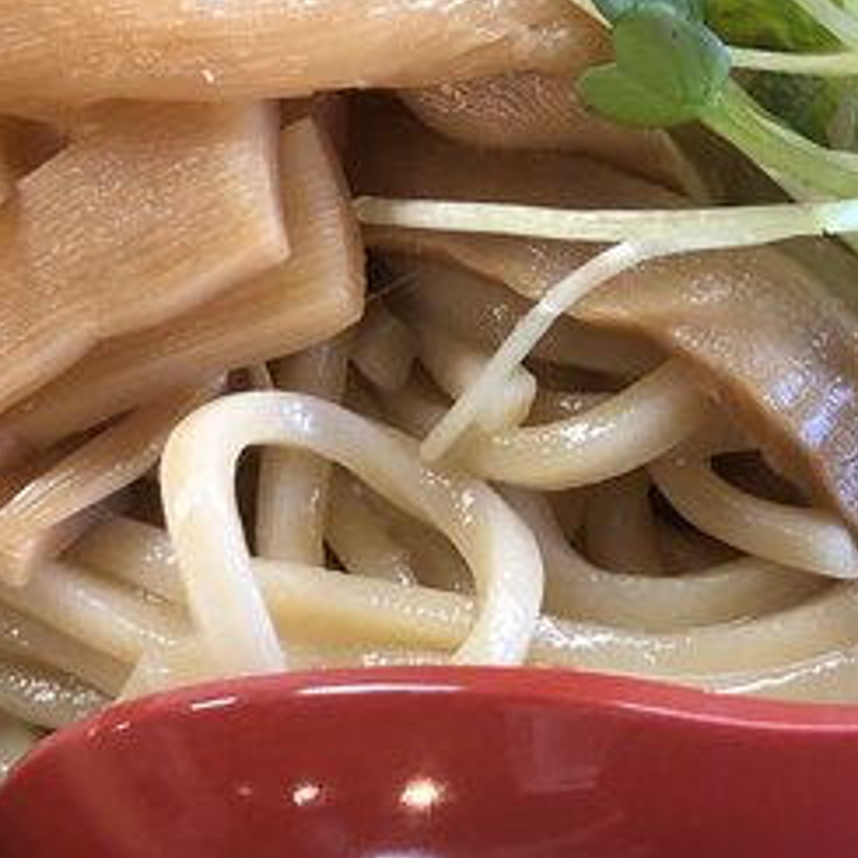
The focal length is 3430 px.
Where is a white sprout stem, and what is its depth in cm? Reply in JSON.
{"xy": [597, 222], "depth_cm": 24.6}
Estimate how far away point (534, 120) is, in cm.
25.1
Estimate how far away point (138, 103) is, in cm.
24.5
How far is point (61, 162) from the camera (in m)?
0.245
